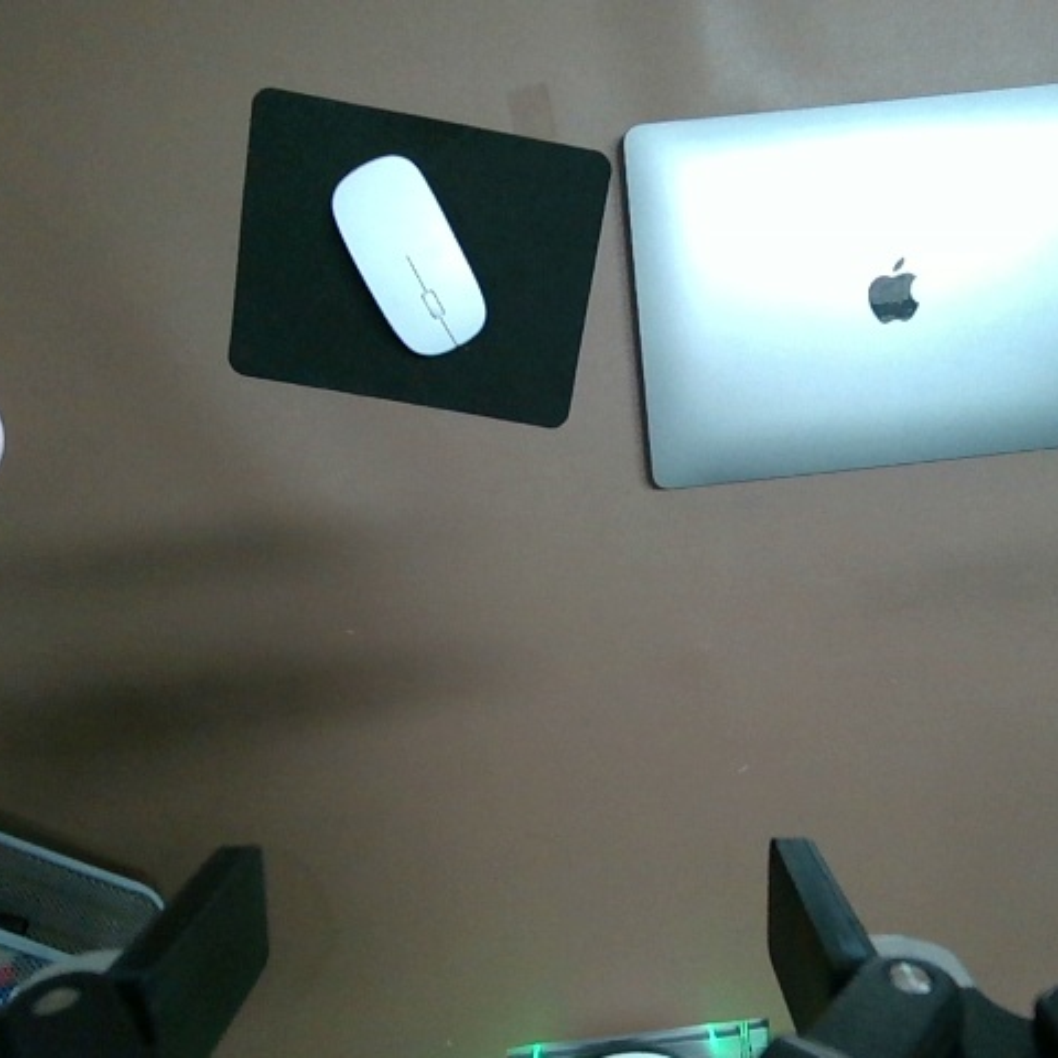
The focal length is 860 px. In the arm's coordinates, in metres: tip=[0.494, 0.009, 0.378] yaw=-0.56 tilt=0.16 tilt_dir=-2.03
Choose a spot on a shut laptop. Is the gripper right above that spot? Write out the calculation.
Shut laptop: pixel (889, 287)
Going straight down, the gripper lands at: (548, 489)
Gap right in the picture ≈ 0.207 m
Gap up in the picture ≈ 0.117 m
Picture right, in the arm's axes = (cos(yaw), sin(yaw)) = (cos(-0.56), sin(-0.56)) = (0.847, -0.531)
Picture up, in the arm's axes = (-sin(yaw), cos(yaw)) = (0.531, 0.847)
Move = gap right · picture right + gap up · picture up = 0.207 · (0.847, -0.531) + 0.117 · (0.531, 0.847) = (0.237, -0.011) m
New position = tip + move = (0.494, 0.009) + (0.237, -0.011) = (0.731, -0.002) m
Distance to move = √(0.237² + (-0.011)²) = 0.237 m
Lined up (within 0.02 m)? 0.237 ≥ 0.02, so no
